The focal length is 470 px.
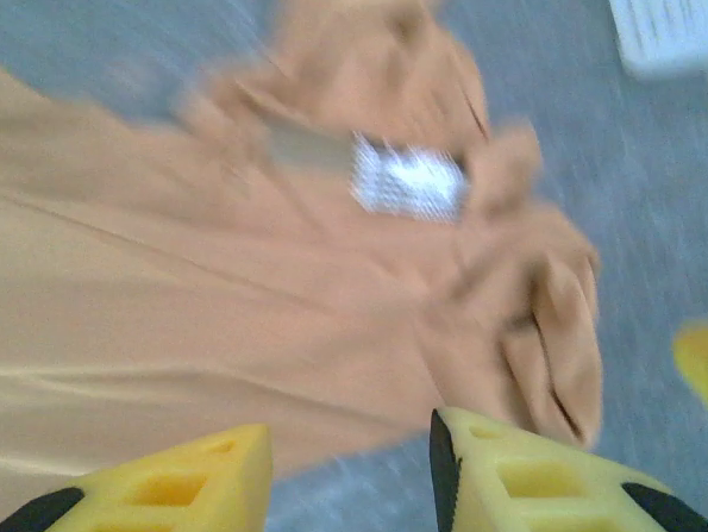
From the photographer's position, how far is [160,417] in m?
0.199

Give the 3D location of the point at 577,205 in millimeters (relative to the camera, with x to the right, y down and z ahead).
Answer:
(170, -46, 358)

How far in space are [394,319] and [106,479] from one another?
19.0 centimetres

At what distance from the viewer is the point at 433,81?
274 mm

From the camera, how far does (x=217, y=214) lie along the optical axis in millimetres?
210

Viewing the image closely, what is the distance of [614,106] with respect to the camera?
39.7 centimetres

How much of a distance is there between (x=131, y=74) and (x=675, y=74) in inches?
19.34

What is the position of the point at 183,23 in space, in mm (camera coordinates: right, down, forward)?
(-83, -118, 222)

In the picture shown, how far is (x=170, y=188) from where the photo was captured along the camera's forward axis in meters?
0.204

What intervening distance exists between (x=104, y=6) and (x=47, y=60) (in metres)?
0.037

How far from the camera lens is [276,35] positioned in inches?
9.68

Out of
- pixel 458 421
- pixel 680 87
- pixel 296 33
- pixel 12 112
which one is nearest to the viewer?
pixel 458 421

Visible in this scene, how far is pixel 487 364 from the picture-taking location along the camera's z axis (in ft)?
0.877

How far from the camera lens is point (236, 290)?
214 mm

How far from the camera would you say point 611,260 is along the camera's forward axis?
0.372m

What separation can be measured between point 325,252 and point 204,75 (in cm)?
10.5

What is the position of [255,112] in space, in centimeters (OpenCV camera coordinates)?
(-4.7, -7.3, 22.1)

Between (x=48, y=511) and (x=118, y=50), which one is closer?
(x=48, y=511)

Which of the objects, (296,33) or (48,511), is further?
(296,33)

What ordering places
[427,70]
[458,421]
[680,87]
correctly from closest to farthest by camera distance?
1. [458,421]
2. [427,70]
3. [680,87]

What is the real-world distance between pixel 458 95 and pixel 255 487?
260mm
